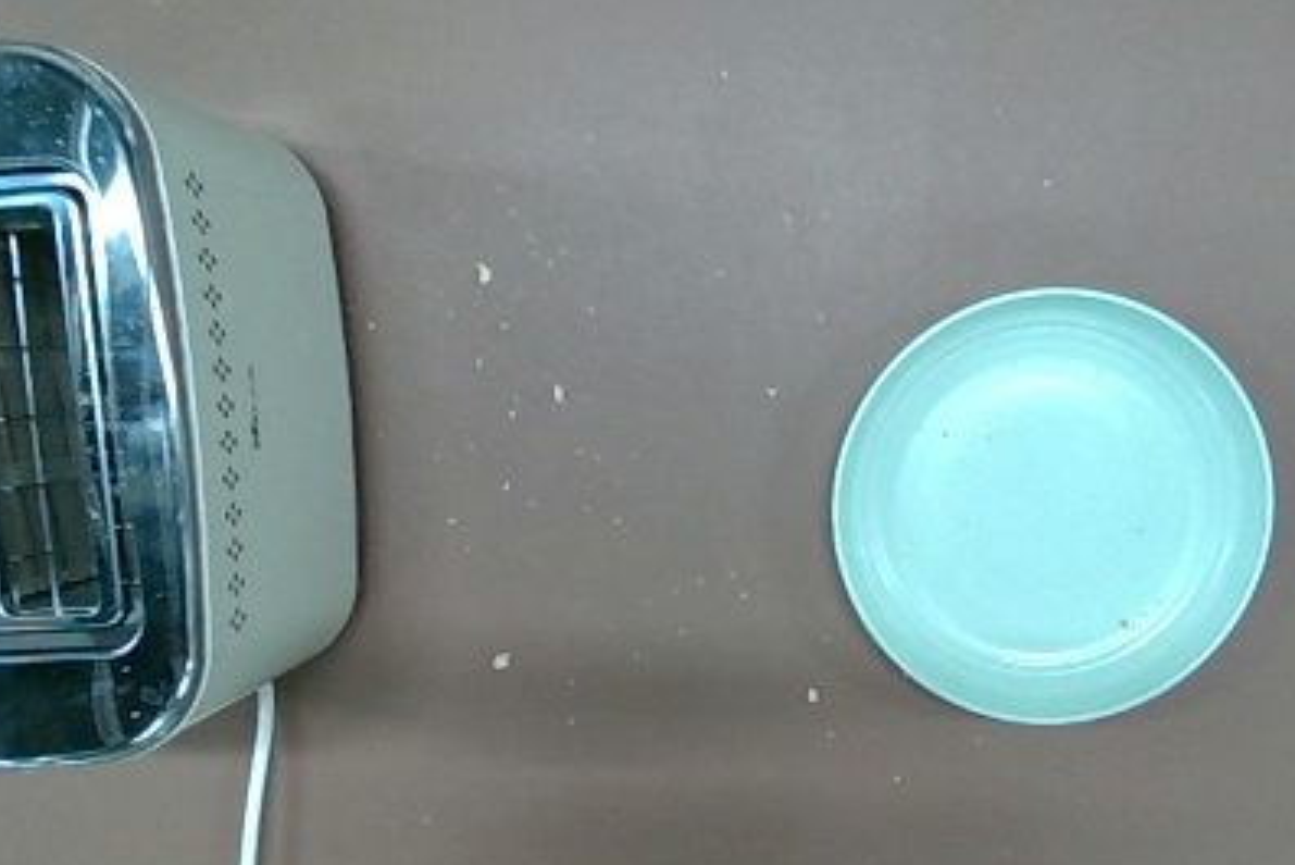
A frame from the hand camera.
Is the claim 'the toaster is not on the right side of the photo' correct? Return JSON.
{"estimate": "yes"}
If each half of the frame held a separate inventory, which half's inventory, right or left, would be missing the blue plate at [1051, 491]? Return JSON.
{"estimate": "left"}
